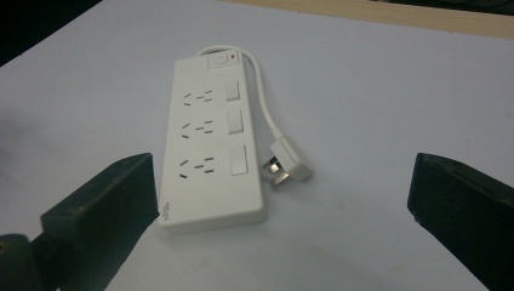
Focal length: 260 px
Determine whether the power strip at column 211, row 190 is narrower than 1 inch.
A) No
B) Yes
A) No
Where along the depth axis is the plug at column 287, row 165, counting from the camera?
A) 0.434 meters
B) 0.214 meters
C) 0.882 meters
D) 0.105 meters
B) 0.214 meters
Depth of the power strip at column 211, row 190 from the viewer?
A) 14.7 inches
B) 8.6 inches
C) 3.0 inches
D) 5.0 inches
B) 8.6 inches
